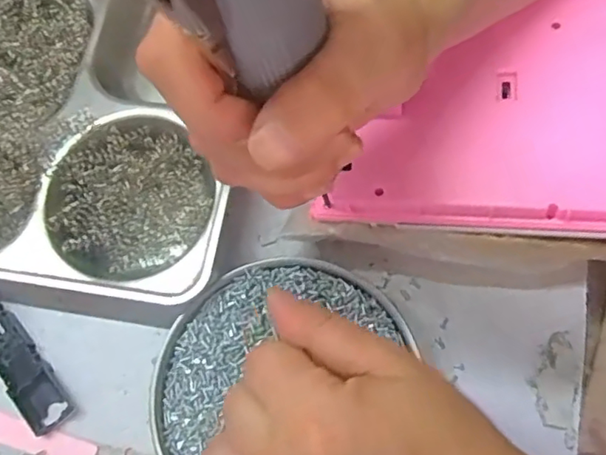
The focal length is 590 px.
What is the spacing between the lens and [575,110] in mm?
287

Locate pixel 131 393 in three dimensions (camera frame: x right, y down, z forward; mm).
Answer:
(-94, 91, 329)

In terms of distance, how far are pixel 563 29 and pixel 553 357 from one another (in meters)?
0.170

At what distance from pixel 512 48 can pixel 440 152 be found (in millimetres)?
67

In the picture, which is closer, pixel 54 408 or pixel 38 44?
pixel 54 408

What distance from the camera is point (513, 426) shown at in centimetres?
30.1

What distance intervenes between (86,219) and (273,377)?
0.176 m

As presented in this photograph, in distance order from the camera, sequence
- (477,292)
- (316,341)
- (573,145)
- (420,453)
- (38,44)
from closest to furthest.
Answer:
(420,453) → (316,341) → (573,145) → (477,292) → (38,44)

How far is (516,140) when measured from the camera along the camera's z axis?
0.285 metres

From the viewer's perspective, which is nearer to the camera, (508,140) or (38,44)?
(508,140)

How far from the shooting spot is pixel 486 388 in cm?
30.8

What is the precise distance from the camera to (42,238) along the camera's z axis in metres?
0.330

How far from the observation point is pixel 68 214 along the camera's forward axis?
0.336 metres

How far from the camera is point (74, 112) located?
34.7cm

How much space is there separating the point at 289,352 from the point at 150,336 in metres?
0.140

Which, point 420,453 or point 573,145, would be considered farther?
point 573,145

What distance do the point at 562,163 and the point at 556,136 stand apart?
0.59 inches

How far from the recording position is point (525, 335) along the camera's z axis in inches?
12.37

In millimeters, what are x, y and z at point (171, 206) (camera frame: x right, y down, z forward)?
(-76, -13, 343)

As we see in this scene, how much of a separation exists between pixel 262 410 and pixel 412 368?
0.058 metres

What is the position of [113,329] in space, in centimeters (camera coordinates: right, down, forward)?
(-10.8, 5.8, 34.1)

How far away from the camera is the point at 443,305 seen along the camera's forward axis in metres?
0.323

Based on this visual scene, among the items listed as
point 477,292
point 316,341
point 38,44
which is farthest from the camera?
point 38,44
